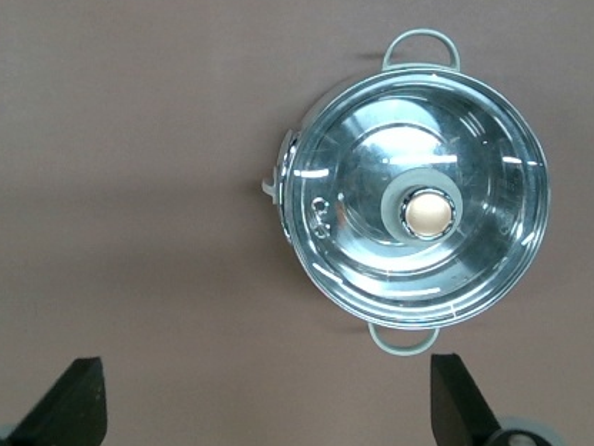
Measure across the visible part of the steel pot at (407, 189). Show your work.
True span ≈ 23.7 cm
Opposite edges: (317, 286), (511, 104)
Span in pixels = √((511 − 317)² + (286 − 104)²) = 266 px
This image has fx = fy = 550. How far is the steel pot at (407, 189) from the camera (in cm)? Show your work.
Depth = focal length × true span ÷ span in pixels = 550 × 23.7 ÷ 266 = 49.0 cm
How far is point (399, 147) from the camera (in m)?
0.591
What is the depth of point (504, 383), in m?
0.655
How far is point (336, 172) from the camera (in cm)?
58.6
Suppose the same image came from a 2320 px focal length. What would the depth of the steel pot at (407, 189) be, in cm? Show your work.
Depth = focal length × true span ÷ span in pixels = 2320 × 23.7 ÷ 266 = 206.7 cm
